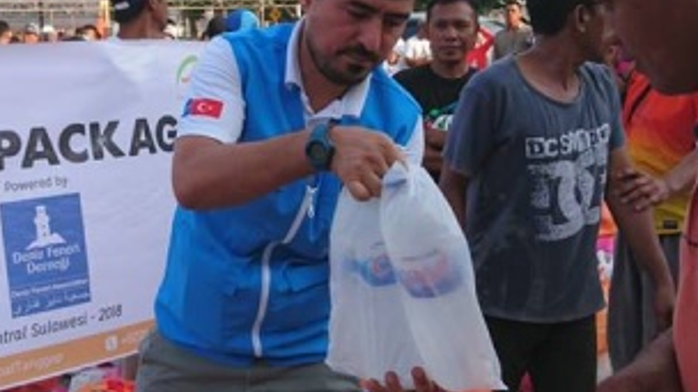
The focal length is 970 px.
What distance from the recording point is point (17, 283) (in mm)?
3774

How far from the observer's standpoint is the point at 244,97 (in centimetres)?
220

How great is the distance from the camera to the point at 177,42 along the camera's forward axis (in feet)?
14.1

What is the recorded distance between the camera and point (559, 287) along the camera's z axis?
329 centimetres

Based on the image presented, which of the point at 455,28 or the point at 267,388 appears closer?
the point at 267,388

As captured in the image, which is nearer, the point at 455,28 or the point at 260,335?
the point at 260,335

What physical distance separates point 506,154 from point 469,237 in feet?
1.03

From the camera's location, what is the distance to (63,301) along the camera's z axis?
3915mm

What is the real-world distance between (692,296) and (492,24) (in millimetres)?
19280

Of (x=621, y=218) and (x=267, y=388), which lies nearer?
(x=267, y=388)

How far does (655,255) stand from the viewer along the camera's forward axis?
11.8 feet

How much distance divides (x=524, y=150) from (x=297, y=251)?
1.16 m

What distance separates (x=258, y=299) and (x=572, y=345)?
149cm

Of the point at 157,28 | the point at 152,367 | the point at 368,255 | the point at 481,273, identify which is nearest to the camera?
the point at 368,255

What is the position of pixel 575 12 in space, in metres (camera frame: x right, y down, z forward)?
(0.72, -0.60, 3.25)

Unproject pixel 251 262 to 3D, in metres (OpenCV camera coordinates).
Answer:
(-0.23, 0.15, 2.25)

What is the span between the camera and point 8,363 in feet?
12.3

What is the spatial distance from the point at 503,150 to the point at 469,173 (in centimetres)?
13

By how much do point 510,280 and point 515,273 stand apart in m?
0.03

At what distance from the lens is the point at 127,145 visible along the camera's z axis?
4103mm

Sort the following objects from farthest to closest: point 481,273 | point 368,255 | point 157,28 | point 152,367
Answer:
point 157,28 → point 481,273 → point 152,367 → point 368,255

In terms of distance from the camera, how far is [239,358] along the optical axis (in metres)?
2.30

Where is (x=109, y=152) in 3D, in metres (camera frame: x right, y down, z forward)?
(-1.02, -0.18, 4.04)
